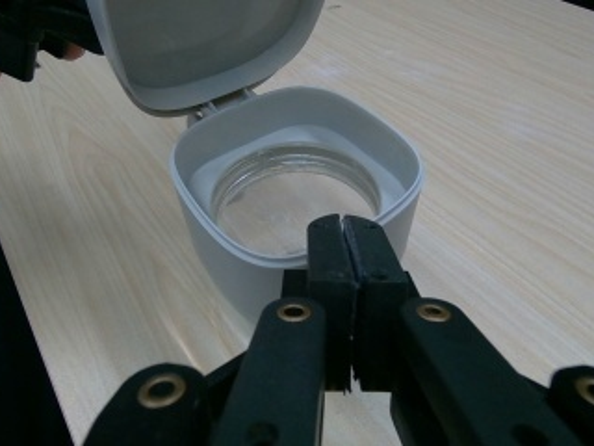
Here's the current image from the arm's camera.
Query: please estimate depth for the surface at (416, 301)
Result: 7.4 cm
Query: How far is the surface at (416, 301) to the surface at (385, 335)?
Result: 0.9 cm
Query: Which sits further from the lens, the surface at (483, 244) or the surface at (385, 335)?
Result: The surface at (483, 244)
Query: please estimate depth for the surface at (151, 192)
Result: 26.8 cm
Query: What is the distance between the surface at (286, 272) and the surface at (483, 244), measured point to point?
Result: 18.3 cm
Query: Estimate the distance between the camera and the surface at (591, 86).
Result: 34.0 cm
